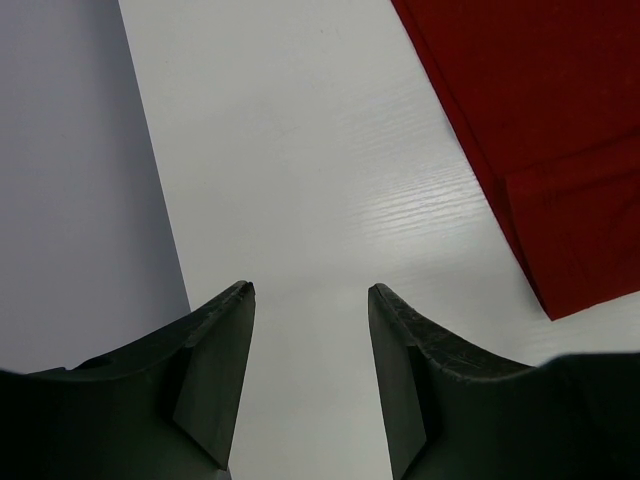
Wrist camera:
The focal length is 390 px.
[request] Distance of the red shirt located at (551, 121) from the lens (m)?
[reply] 0.231m
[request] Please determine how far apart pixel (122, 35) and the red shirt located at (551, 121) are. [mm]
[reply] 375mm
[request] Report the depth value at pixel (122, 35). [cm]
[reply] 36.7cm
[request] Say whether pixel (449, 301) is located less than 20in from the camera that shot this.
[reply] yes
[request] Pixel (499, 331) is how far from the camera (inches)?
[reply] 10.0in
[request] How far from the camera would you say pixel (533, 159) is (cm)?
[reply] 23.6cm
